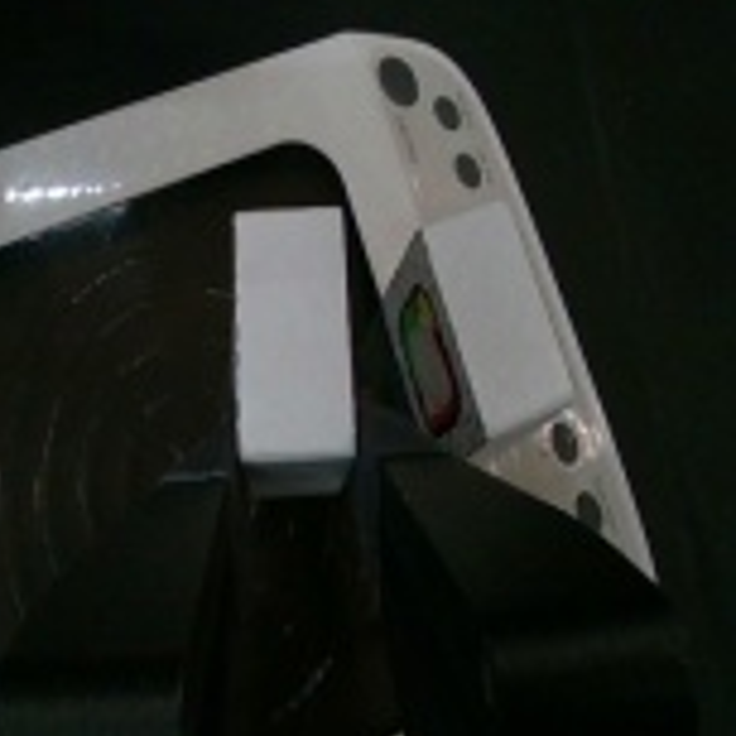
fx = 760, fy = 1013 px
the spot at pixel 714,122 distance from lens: 22 cm.
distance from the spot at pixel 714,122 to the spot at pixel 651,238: 4 cm.
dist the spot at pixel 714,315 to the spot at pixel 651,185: 3 cm.
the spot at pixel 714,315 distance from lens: 21 cm.
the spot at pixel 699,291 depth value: 21 cm.
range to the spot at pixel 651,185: 22 cm.
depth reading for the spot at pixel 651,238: 21 cm.
